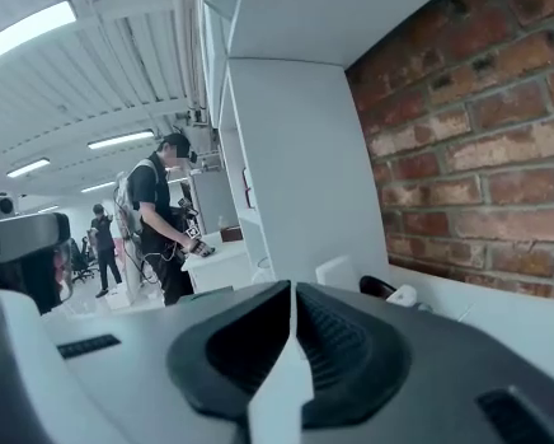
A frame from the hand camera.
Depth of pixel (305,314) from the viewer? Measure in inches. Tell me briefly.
From the viewpoint of this photo, pixel (305,314) is 4.0 inches away.
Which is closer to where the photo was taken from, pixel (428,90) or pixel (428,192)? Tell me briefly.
Of pixel (428,90) and pixel (428,192), the camera is closer to pixel (428,90).
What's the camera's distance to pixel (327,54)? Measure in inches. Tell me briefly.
The z-distance from the camera to pixel (327,54) is 9.8 inches.
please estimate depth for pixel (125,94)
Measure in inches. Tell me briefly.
The z-distance from the camera to pixel (125,94) is 80.1 inches.
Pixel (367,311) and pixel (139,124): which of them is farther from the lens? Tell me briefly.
Out of pixel (367,311) and pixel (139,124), the one further from the camera is pixel (139,124).
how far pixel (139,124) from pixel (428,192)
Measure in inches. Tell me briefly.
Measured point to point, pixel (139,124) and pixel (428,192) are 162.0 inches apart.
